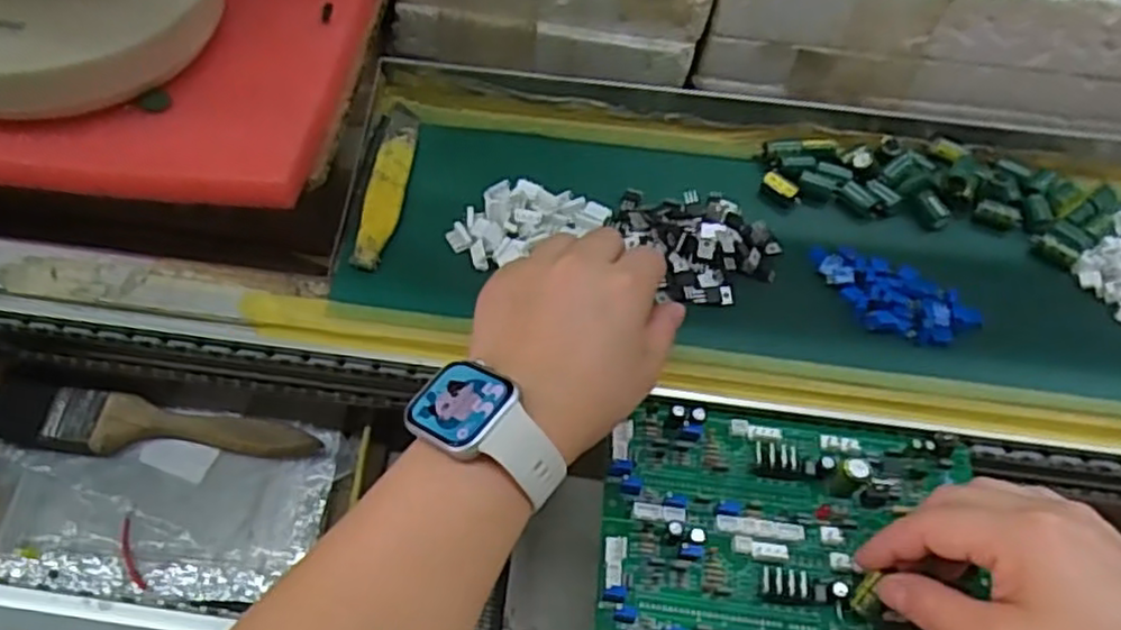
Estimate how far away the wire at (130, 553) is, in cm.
43.9
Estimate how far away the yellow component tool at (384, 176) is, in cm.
46.1
